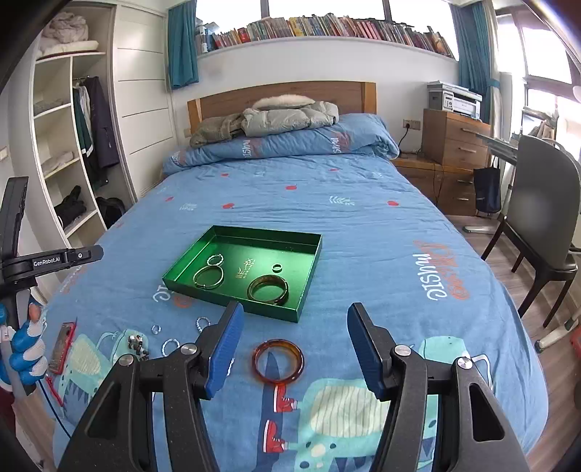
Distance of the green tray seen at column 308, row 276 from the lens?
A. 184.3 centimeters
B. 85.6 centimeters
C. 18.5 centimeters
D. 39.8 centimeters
D
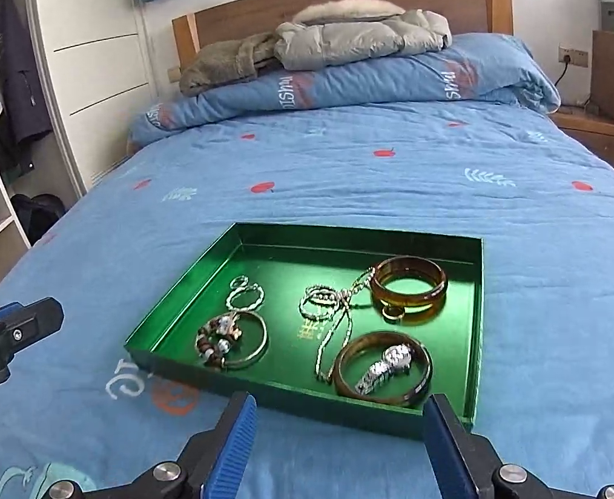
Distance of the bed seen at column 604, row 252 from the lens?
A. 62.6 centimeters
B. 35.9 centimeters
B
